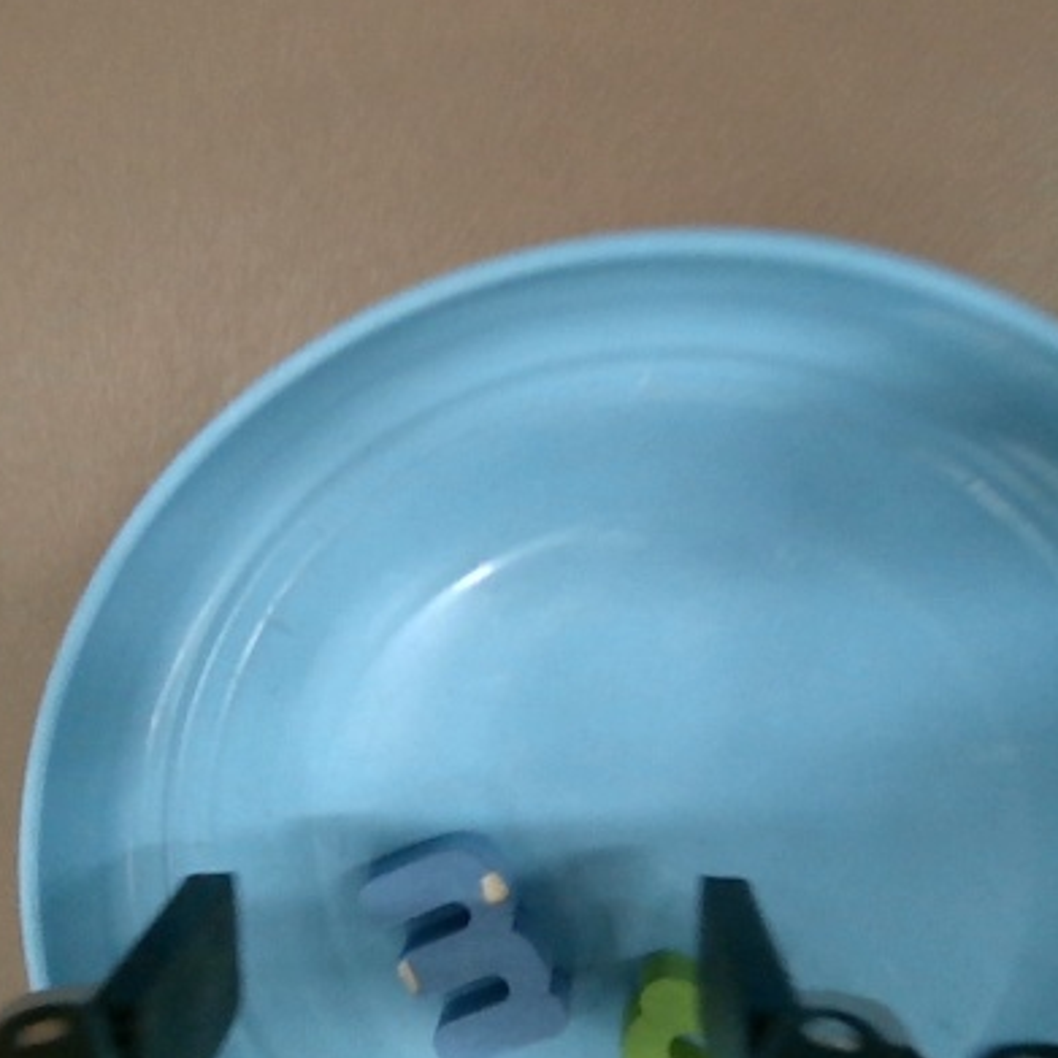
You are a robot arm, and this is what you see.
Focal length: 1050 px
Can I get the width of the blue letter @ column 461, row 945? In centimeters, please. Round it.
2

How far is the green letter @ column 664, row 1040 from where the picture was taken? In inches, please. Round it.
7

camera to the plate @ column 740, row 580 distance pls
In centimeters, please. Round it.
17

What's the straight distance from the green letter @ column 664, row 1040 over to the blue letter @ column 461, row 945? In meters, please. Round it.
0.04

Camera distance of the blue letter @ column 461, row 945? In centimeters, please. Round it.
17

